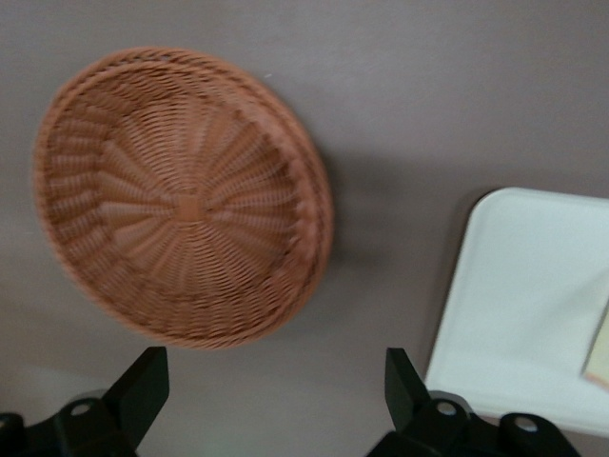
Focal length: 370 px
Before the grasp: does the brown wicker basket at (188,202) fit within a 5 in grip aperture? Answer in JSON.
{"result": false}
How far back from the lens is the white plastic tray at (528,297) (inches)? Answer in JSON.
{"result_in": 15.3}
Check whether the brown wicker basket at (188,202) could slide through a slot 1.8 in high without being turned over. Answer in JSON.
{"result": false}
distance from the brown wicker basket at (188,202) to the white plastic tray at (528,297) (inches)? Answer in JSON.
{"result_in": 14.6}
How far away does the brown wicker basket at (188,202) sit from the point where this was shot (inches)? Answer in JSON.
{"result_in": 15.1}
